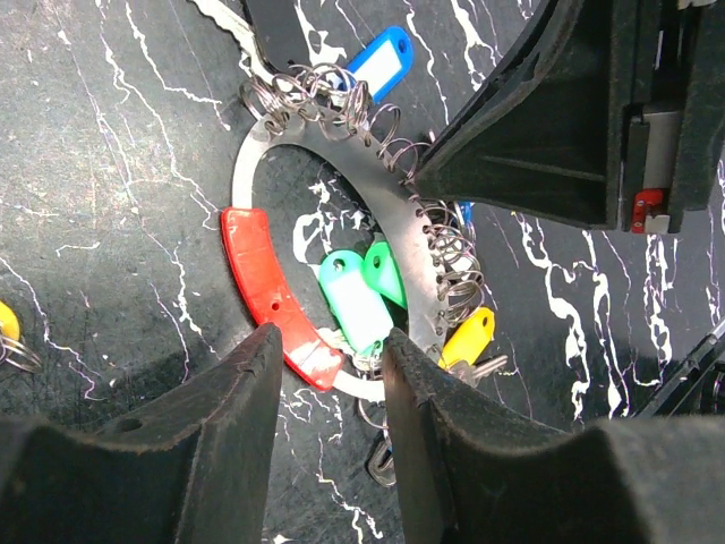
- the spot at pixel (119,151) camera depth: 0.163 m
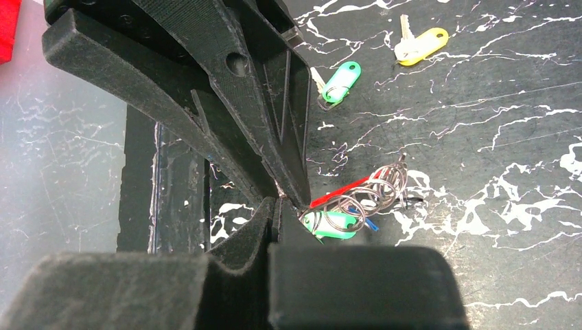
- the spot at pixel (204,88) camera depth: 0.138 m
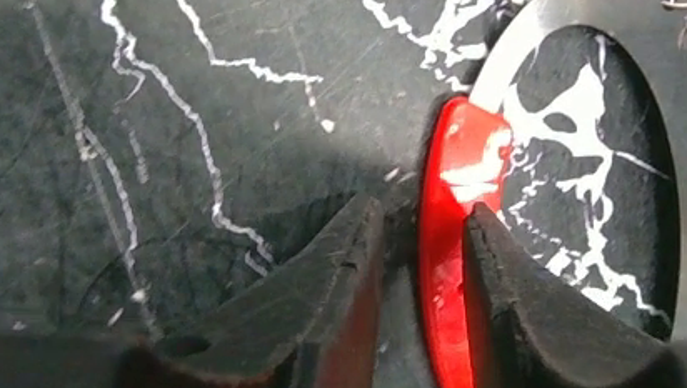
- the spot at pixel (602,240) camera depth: 0.174 m
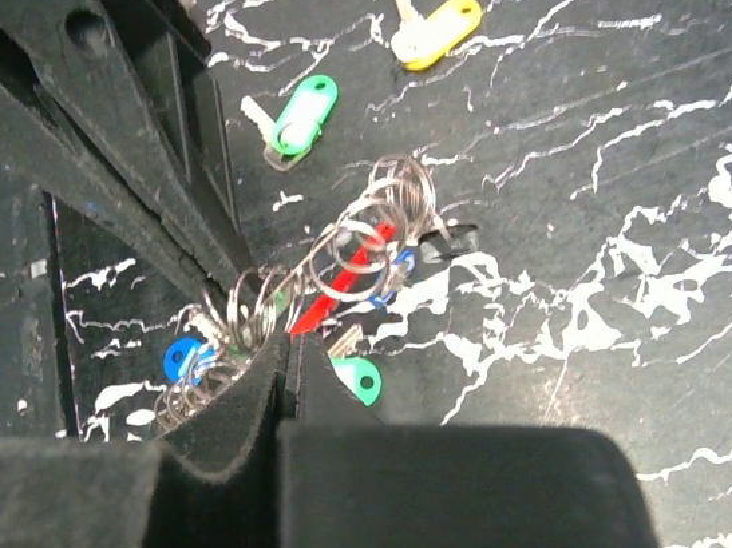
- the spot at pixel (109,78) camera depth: 0.120 m
